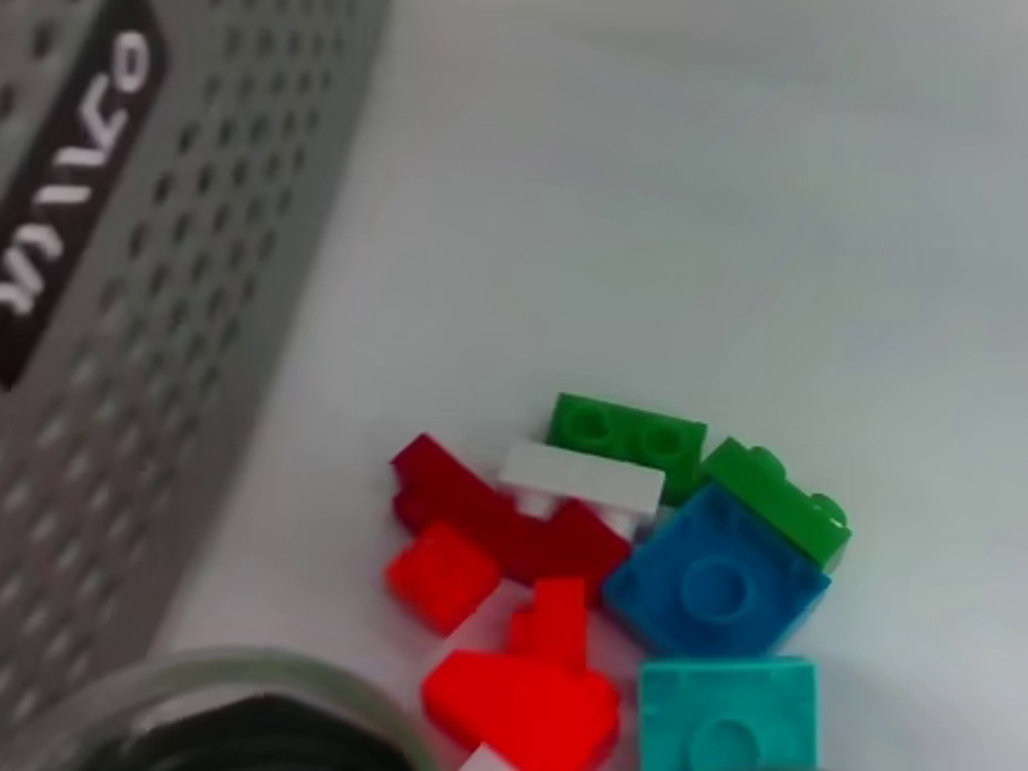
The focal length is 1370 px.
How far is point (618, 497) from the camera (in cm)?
26.4
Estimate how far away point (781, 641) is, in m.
0.259
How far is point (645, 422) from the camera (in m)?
0.278
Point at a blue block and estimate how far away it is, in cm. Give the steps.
Location: (720, 587)
Edges: (658, 532), (775, 648)
Apparent size = sqrt((775 - 658)^2 + (648 - 532)^2) = 165 px
Actual size: about 3.2 cm
Distance = focal length * actual size / apparent size = 1370 * 3.2 / 165 = 26.6 cm
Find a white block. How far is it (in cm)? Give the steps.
Location: (544, 474)
Edges: (500, 470), (656, 507)
Apparent size = sqrt((656 - 500)^2 + (507 - 470)^2) = 160 px
Actual size: about 3.1 cm
Distance = focal length * actual size / apparent size = 1370 * 3.1 / 160 = 26.5 cm
